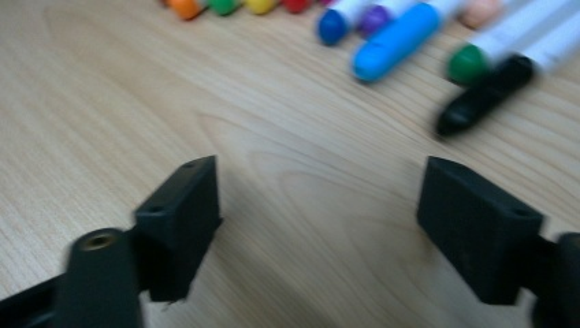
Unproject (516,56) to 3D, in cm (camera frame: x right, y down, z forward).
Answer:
(9.0, -4.2, 11.7)

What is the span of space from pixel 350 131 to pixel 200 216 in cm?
7.1

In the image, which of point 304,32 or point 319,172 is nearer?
point 319,172

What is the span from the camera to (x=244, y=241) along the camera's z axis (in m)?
0.10

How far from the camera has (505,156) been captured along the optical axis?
11.4cm

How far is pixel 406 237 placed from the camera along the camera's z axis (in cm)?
10.1

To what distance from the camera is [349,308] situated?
0.300 feet

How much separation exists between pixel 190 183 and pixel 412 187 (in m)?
0.08

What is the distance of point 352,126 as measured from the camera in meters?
0.12

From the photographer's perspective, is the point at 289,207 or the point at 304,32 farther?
the point at 304,32

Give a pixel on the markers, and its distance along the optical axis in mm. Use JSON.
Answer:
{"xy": [402, 37], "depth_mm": 126}

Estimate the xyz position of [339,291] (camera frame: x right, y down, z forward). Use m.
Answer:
(0.016, 0.041, 0.094)

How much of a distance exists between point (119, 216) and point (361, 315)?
90 mm

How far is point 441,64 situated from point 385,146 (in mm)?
55

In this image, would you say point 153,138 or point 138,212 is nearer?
point 138,212

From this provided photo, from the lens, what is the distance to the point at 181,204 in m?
0.07

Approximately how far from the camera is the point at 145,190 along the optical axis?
0.11 meters

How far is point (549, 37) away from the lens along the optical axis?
12.4 centimetres
